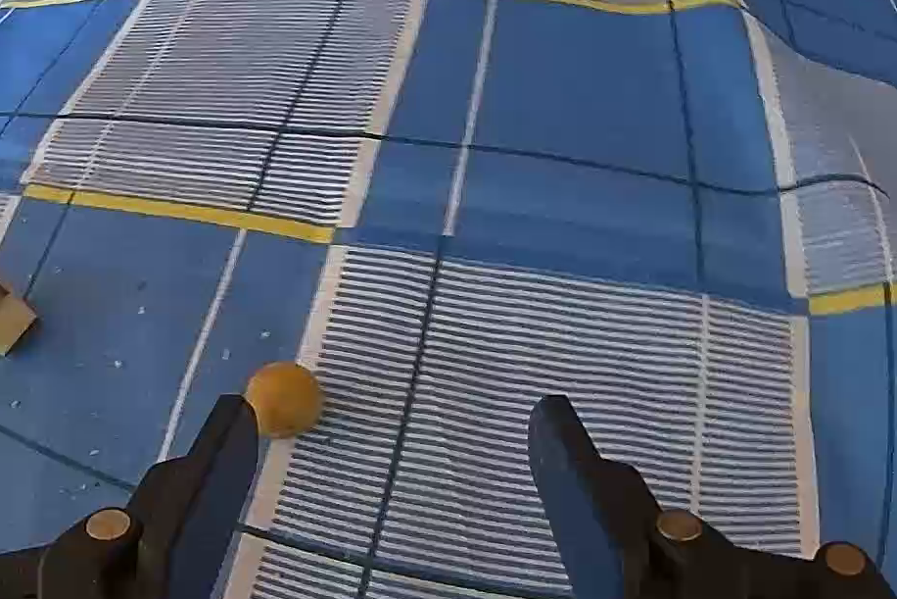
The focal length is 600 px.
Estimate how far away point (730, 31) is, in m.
0.235
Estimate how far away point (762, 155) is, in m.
0.207
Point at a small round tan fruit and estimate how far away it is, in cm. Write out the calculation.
Pixel: (287, 394)
Endpoints: (271, 364), (300, 432)
Apparent size = √((300 - 271)² + (432 - 364)²) = 74 px
True size ≈ 2.3 cm
Depth = focal length × true size / apparent size = 600 × 2.3 / 74 = 18.6 cm
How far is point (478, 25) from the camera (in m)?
0.272
